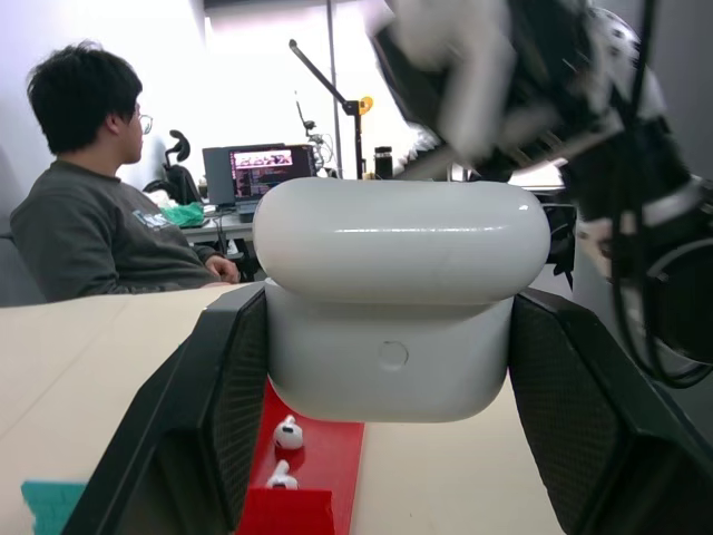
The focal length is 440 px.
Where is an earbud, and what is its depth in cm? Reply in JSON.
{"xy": [287, 434], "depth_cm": 31.0}
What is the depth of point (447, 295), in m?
0.078
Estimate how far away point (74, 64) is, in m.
0.883
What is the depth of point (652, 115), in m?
0.206
